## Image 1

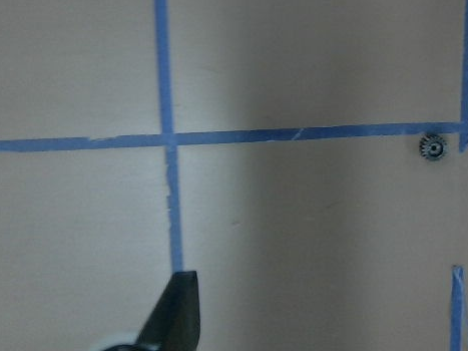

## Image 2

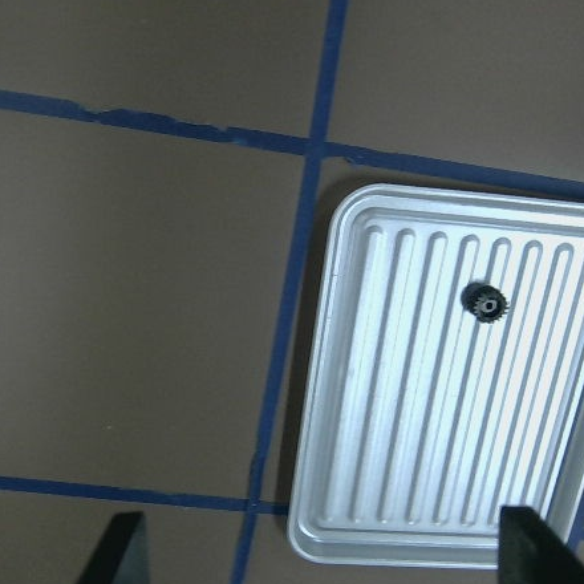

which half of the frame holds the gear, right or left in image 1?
Right
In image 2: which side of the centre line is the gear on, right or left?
Right
